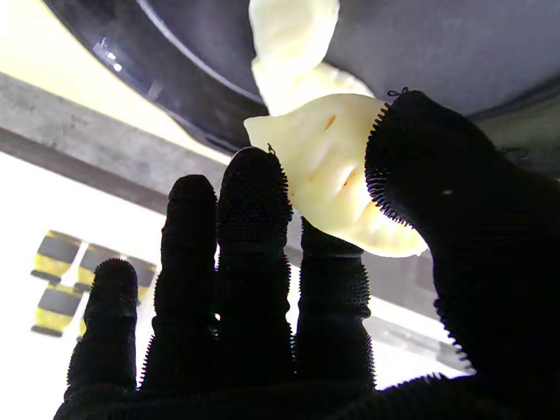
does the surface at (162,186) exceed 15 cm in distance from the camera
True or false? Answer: true
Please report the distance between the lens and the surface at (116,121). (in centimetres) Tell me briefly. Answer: The surface at (116,121) lies at roughly 34.4 cm from the camera.
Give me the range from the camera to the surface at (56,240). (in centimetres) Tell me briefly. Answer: In this image, the depth of the surface at (56,240) is roughly 30.0 cm.
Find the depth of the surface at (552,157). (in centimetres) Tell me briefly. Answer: In camera coordinates, the surface at (552,157) has a depth of 13.9 cm.
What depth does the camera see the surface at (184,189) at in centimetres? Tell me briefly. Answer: The camera sees the surface at (184,189) at a depth of 12.0 cm.
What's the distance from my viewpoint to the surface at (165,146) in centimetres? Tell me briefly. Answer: The surface at (165,146) sits 36.8 cm from the camera.
